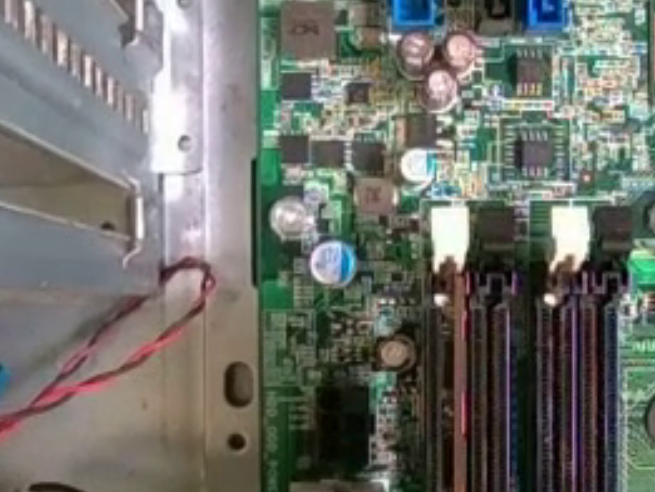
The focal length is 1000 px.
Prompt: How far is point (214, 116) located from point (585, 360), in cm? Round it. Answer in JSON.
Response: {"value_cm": 9}

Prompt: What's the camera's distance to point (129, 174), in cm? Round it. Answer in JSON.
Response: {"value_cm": 17}

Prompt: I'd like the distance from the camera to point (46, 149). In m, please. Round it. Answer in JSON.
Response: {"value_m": 0.12}

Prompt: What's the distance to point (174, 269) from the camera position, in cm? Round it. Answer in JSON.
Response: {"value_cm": 20}

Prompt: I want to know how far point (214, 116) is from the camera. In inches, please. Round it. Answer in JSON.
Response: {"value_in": 8}

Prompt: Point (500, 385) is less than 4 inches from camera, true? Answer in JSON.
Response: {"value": false}

